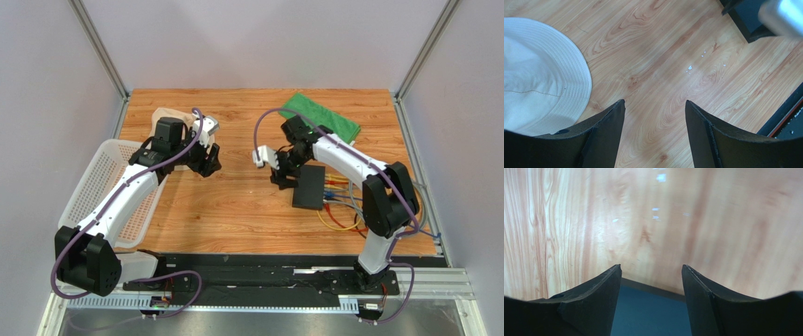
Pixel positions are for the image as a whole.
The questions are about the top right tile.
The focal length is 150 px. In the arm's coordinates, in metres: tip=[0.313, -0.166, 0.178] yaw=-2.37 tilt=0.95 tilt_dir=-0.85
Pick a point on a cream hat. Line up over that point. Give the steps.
Cream hat: at (536, 77)
Going straight down, the gripper lands at: (650, 100)
Gap right in the image ≈ -0.165 m
Gap up in the image ≈ 0.033 m
Image right, in the arm's axes = (cos(yaw), sin(yaw)) = (cos(-2.37), sin(-2.37)) = (-0.717, -0.697)
Image up, in the arm's axes = (-sin(yaw), cos(yaw)) = (0.697, -0.717)
Move = gap right × image right + gap up × image up = -0.165 × (-0.717, -0.697) + 0.033 × (0.697, -0.717) = (0.141, 0.091) m
Goal = tip + move = (0.313, -0.166) + (0.141, 0.091) = (0.454, -0.075) m
Length of the move = √(0.141² + 0.091²) = 0.168 m
Already lined up (within 0.02 m)? 0.168 ≥ 0.02, so no
